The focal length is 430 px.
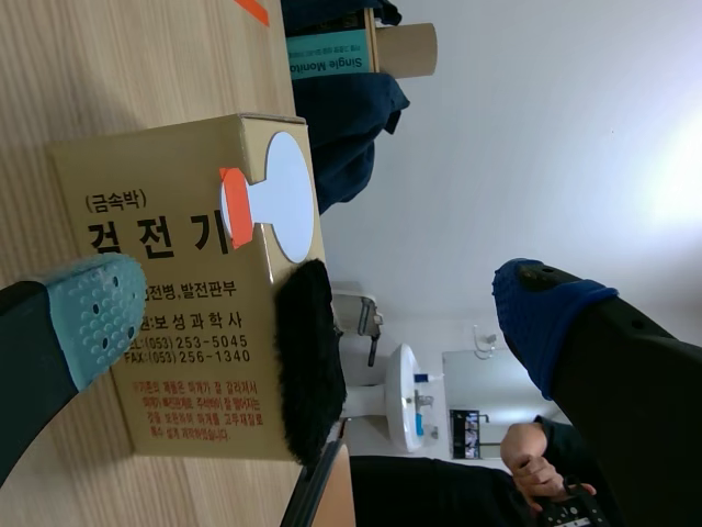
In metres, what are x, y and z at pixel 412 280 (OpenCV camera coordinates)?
(0.283, 0.098, 2.211)

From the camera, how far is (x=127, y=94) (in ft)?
0.873

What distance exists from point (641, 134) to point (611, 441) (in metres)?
1.538

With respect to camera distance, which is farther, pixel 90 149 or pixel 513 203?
pixel 513 203

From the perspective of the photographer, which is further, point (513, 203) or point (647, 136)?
point (513, 203)

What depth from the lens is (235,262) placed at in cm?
20.3

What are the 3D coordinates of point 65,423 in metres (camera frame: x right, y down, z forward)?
(-0.143, 0.079, 0.207)

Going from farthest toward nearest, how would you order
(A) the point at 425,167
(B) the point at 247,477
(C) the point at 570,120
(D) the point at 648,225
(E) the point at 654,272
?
1. (E) the point at 654,272
2. (D) the point at 648,225
3. (A) the point at 425,167
4. (C) the point at 570,120
5. (B) the point at 247,477

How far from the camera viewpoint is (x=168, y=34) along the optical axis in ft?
1.019

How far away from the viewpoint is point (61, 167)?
0.207 m

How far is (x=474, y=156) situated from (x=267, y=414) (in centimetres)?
135.4

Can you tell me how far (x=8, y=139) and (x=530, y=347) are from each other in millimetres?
227

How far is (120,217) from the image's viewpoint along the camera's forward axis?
0.208 metres

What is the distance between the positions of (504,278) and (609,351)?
3.5 centimetres

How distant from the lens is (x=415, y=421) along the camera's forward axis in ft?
7.620

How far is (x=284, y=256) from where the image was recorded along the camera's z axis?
0.727 feet

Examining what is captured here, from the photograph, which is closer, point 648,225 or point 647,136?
point 647,136

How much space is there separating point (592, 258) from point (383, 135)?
1199mm

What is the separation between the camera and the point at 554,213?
1.666 metres

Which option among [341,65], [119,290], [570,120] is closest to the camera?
[119,290]

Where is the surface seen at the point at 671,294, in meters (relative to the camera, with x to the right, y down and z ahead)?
(1.625, 0.173, 2.190)

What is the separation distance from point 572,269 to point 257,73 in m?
1.941

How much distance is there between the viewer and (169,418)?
0.766 feet
